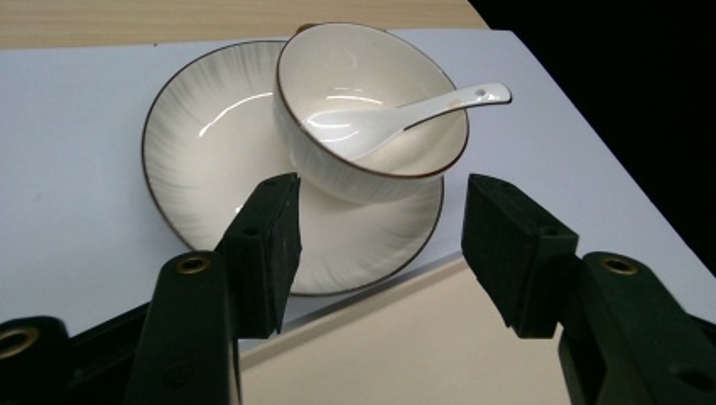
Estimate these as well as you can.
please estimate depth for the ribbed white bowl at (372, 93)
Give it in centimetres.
Around 25.0 cm.
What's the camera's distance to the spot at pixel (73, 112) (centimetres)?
Around 22.1 cm.
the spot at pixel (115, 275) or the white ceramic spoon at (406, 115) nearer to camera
The spot at pixel (115, 275).
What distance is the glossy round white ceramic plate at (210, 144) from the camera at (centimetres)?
Around 22.8 cm.
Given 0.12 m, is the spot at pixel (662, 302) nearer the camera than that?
Yep.
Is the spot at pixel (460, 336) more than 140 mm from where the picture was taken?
Yep.
